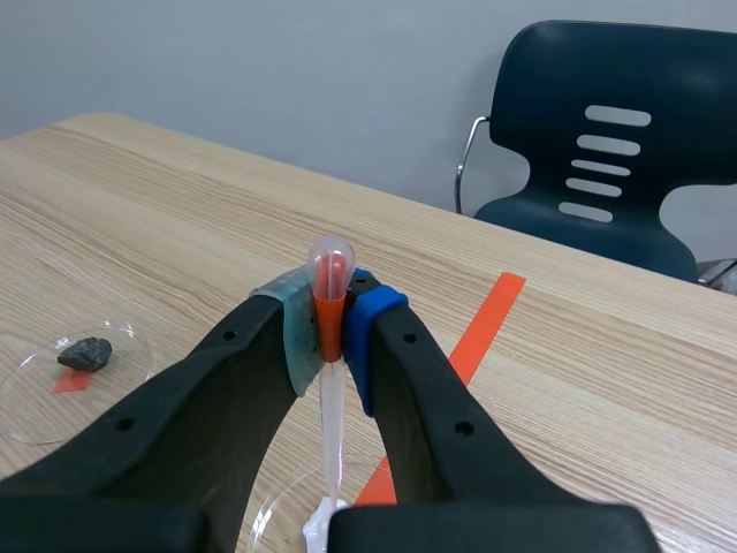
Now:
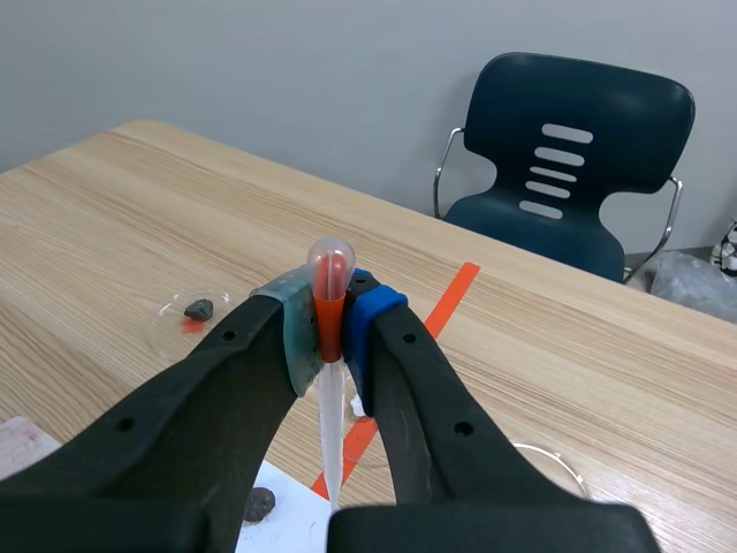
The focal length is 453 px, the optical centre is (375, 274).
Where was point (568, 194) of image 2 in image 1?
[619, 191]
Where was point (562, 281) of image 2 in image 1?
[655, 298]
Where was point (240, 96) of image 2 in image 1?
[226, 91]
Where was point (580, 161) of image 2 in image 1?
[635, 150]
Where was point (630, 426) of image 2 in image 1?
out of view
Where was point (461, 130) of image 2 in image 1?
[485, 119]
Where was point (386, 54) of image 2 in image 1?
[393, 33]
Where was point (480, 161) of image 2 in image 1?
[510, 157]
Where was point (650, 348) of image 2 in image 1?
out of view
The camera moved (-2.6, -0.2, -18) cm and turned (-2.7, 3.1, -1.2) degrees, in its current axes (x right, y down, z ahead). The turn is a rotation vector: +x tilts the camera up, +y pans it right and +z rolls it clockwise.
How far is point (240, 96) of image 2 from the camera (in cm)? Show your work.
Match in image 1: (226, 91)
Lens distortion: small
With the camera's turn undone = (226, 91) rotated by (2.7, -3.1, 1.2) degrees = (199, 58)
Parallax in x = 199 - 240 = -41 px
Pixels from centre = 199 - 375 = -176 px
Depth = (focal length * move right - pixels from centre * move ahead) / parallax = (453 * (-2.6) - (-176) * (-18)) / (-41) = (-1177.8 - 3168) / (-41) = -4345.8 / (-41) = 106.0 cm
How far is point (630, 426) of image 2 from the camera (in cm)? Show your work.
Match in image 1: out of view, so can't triangulate
Depth: about 40.3 cm
